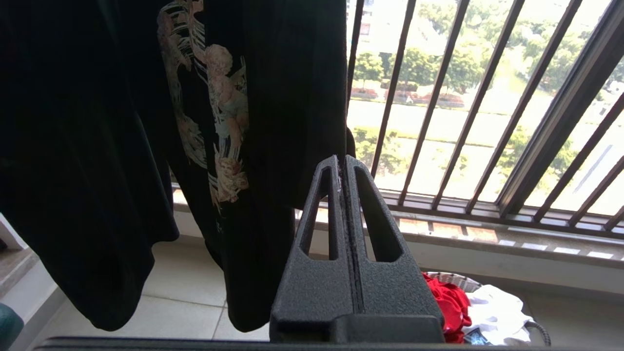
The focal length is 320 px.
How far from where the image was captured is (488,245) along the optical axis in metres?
1.23

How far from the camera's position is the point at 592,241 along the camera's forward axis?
4.124 feet

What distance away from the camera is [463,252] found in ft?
4.17

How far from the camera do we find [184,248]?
1.49 meters

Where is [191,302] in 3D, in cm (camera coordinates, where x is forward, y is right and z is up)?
(130.0, -48.8, -51.0)

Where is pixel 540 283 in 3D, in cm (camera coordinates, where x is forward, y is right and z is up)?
(134.6, 99.6, -45.6)

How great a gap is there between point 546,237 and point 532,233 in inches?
2.12

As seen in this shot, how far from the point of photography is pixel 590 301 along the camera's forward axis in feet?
4.36

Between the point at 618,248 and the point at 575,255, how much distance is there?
0.20 metres

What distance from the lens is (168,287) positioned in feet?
4.41

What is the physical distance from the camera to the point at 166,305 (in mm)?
1288

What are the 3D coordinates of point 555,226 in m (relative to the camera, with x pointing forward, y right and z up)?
(1.260, 0.990, -0.197)

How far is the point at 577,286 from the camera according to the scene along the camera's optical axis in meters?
1.33

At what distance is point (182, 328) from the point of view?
1.22 m
